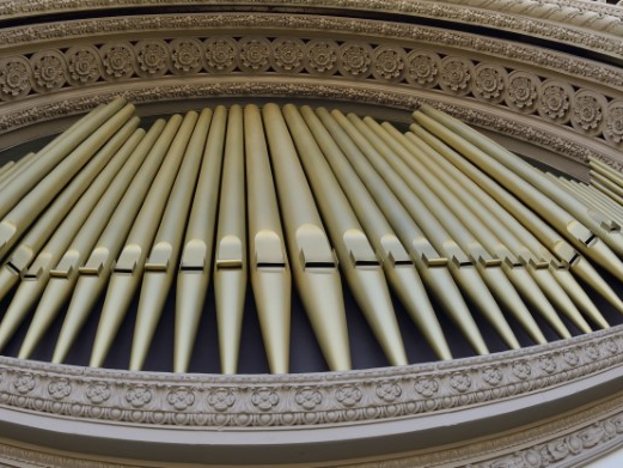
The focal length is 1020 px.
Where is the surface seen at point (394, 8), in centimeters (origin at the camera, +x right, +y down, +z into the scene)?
(58, -159, 722)

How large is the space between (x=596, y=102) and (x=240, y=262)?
3216 millimetres

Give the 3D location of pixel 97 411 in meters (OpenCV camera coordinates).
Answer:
(-0.79, 0.65, 3.71)

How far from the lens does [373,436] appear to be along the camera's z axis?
3716 mm

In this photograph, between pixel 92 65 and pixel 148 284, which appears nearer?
pixel 148 284

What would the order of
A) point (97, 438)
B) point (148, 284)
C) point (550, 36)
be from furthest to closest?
point (550, 36)
point (148, 284)
point (97, 438)

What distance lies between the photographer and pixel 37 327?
426 centimetres

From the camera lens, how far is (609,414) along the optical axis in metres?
4.09

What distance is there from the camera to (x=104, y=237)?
4904mm

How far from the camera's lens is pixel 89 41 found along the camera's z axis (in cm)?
703

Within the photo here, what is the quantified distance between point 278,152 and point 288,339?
2.09 metres

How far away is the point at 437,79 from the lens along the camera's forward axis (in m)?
7.31

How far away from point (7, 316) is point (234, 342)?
3.38 ft

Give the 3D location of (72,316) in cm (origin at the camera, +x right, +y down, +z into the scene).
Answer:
(-102, 35, 430)

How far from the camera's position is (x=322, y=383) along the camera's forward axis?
12.6 ft

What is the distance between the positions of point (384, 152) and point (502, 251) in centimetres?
156

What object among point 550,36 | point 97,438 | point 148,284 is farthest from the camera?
point 550,36

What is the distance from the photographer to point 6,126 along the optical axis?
655cm

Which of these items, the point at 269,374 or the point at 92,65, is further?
the point at 92,65

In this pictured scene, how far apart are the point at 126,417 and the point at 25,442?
1.32ft

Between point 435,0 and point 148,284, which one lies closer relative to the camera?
point 148,284

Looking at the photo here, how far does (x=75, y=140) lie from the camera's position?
6.16m

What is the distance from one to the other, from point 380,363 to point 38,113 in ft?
11.5
